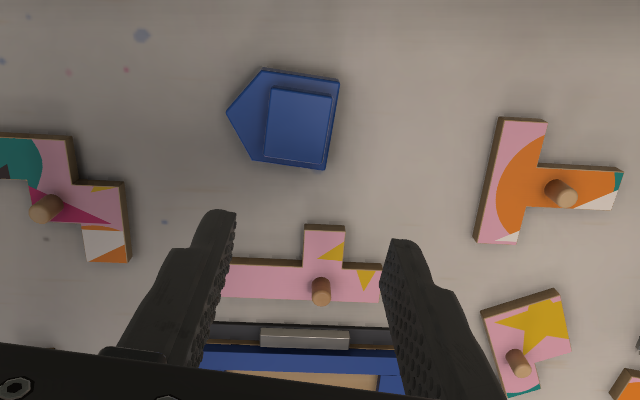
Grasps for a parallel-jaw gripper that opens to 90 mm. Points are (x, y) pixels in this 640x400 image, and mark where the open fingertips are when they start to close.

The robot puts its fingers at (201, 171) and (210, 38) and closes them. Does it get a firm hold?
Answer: No

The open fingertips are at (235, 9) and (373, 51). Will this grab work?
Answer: No

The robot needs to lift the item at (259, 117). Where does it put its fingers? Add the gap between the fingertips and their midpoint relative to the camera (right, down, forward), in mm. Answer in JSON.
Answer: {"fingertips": [[208, 106], [352, 128]], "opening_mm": 80, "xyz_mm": [-21, -45, 252]}

